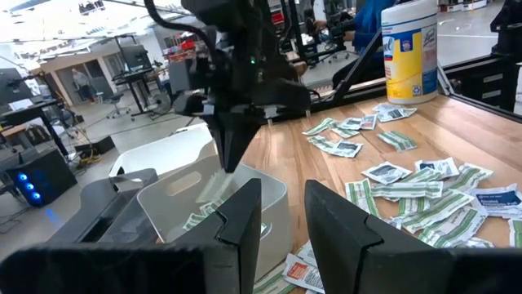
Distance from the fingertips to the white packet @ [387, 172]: 31.4 cm.
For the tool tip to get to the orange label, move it 2.5 cm to the right, 15.1 cm down and 11.3 cm forward.
